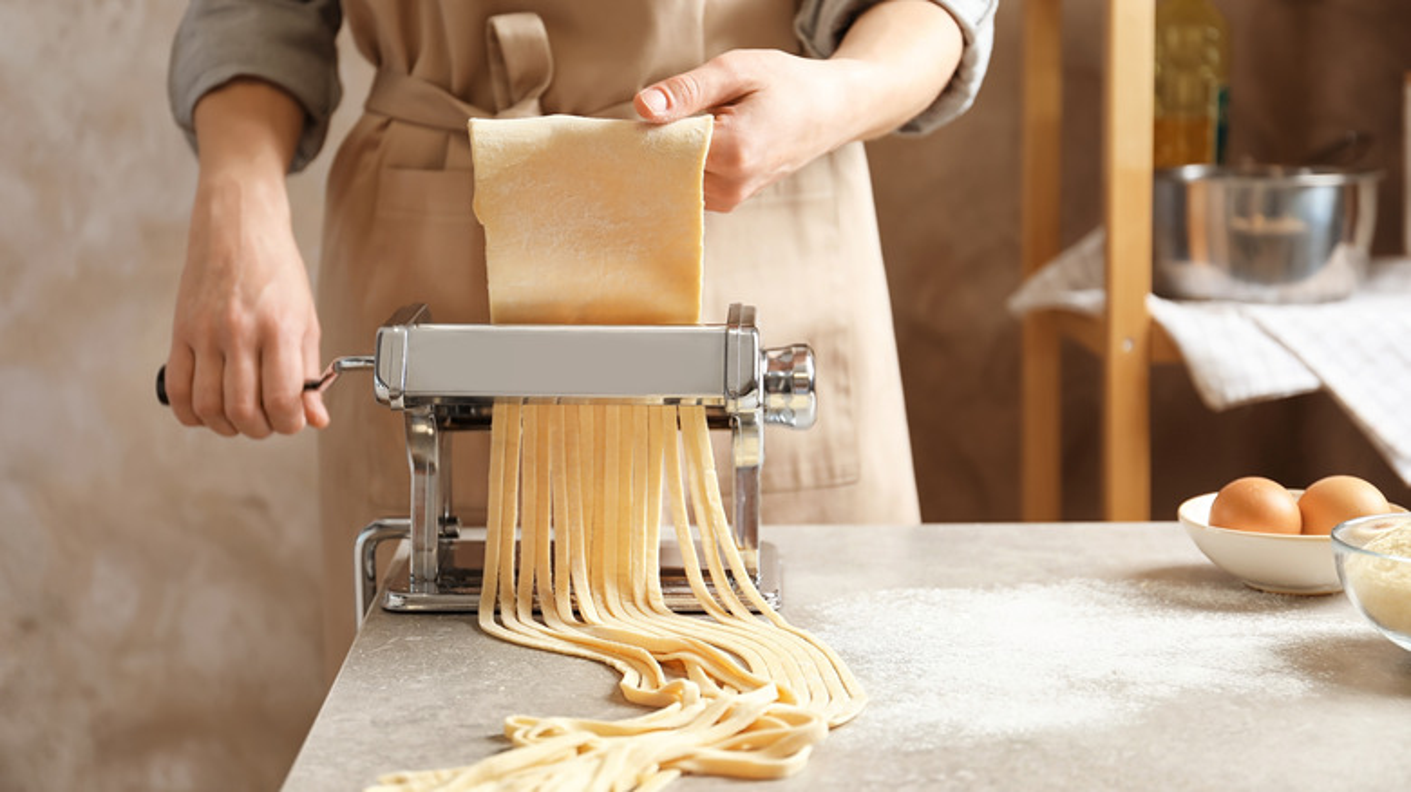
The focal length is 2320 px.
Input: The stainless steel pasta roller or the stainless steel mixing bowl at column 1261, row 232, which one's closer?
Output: stainless steel pasta roller
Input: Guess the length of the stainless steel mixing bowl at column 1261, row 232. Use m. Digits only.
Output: 0.18
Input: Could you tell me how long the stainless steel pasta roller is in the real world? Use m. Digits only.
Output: 0.25
